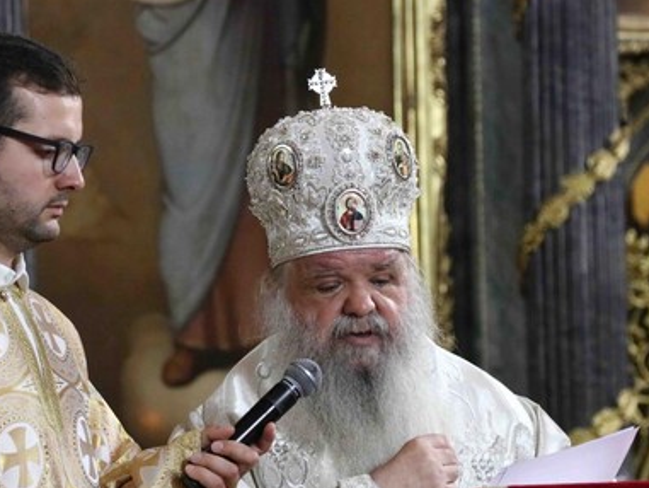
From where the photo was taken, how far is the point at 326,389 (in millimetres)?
4164

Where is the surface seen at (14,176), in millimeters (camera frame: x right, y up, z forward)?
(-469, 102, 3199)

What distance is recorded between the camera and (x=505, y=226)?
6.87 metres

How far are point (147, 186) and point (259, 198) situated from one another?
7.91 feet

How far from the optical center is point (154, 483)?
11.1ft

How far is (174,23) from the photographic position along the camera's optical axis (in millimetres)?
6862

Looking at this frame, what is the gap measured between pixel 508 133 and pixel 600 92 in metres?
0.32

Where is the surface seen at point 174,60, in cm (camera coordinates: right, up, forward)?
(-49, 59, 685)

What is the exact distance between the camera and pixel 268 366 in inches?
168

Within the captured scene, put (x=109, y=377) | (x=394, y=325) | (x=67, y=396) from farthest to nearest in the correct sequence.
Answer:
(x=109, y=377) > (x=394, y=325) > (x=67, y=396)

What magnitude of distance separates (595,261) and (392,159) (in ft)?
8.31

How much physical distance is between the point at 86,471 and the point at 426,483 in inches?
29.6

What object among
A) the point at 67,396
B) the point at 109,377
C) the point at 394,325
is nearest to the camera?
the point at 67,396

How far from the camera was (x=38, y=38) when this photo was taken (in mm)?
6663

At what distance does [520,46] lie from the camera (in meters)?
6.94

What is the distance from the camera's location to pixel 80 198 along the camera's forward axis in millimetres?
6719

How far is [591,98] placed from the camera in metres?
6.86

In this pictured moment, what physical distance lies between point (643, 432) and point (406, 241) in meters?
3.28

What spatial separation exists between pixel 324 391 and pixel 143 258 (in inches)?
106

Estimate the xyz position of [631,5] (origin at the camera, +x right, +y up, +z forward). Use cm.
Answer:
(108, 83, 746)

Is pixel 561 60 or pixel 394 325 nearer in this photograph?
pixel 394 325

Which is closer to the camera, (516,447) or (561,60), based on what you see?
(516,447)

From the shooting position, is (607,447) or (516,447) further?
(516,447)
